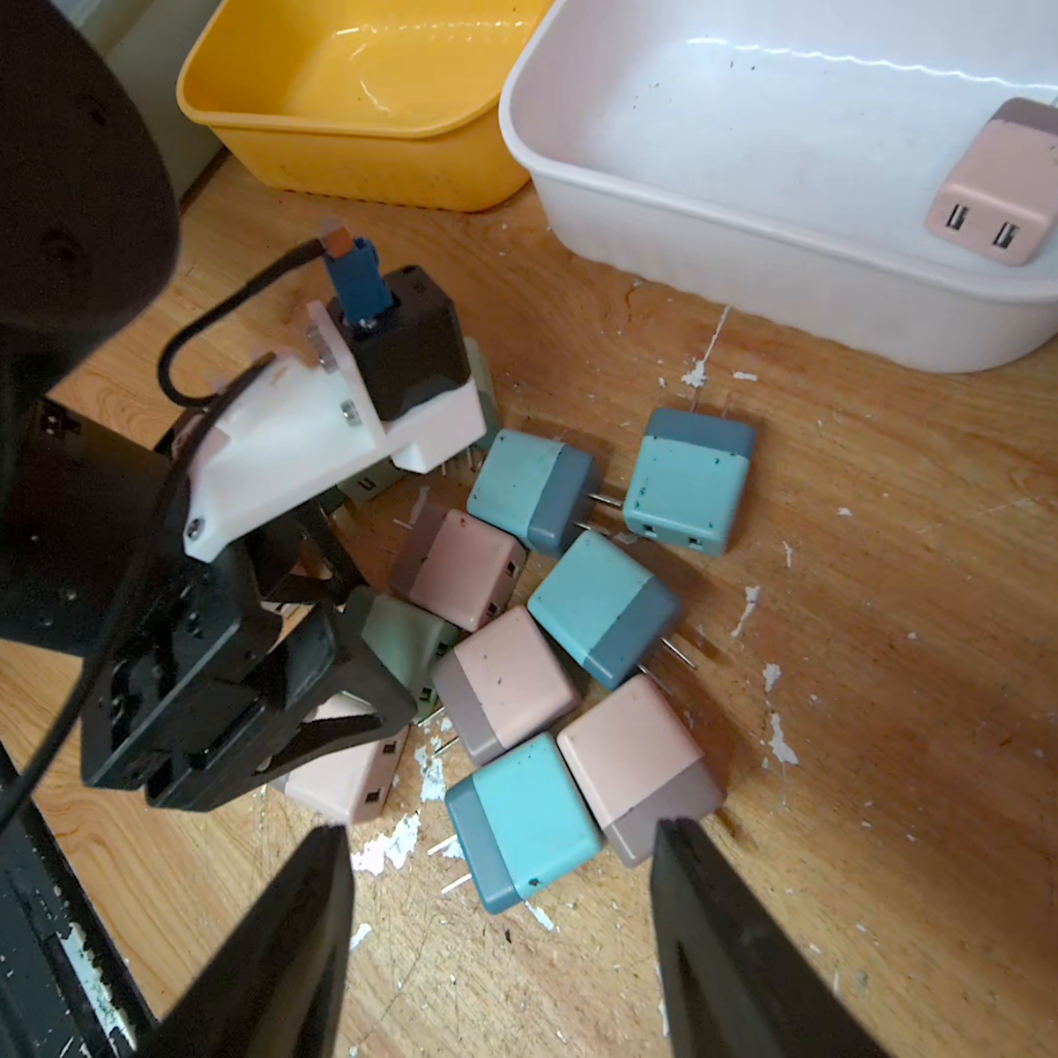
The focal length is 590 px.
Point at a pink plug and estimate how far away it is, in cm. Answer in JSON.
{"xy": [633, 769], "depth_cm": 19.9}
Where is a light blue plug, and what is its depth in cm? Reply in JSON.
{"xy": [530, 817], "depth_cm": 20.4}
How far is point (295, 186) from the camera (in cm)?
38.8
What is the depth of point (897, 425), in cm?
23.4
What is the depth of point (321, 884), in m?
0.078
